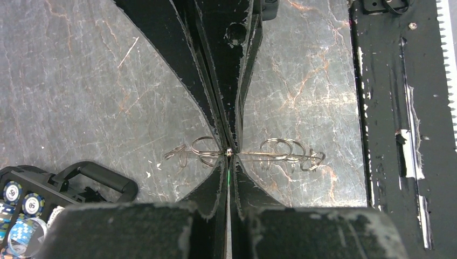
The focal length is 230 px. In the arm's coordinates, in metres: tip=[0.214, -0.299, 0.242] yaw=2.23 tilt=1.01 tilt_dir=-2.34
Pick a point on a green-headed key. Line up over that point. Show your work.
Green-headed key: at (228, 175)
Spot straight below the gripper: (261, 157)
Error right in the image ≈ 0.009 m (measured parallel to the ground, though from here the point appears left of the landing spot)
Error up in the image ≈ -0.007 m
Image right, in the arm's axes = (cos(yaw), sin(yaw)) = (cos(2.23), sin(2.23)) = (-0.612, 0.790)
Image up, in the arm's axes = (-sin(yaw), cos(yaw)) = (-0.790, -0.612)
Move = error right × image right + error up × image up = 0.009 × (-0.612, 0.790) + (-0.007) × (-0.790, -0.612) = (0.000, 0.011) m
New position = tip + move = (0.214, -0.299) + (0.000, 0.011) = (0.214, -0.288) m
Length of the move = √(0.000² + 0.011²) = 0.011 m
Lined up to begin with (within 0.02 m)? 0.011 < 0.02, so yes
